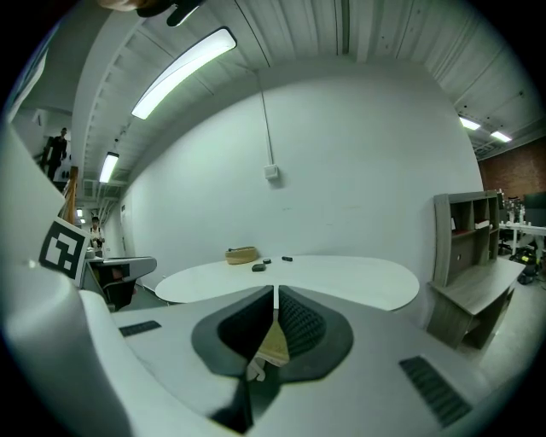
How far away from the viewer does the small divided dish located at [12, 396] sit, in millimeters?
No small divided dish in view
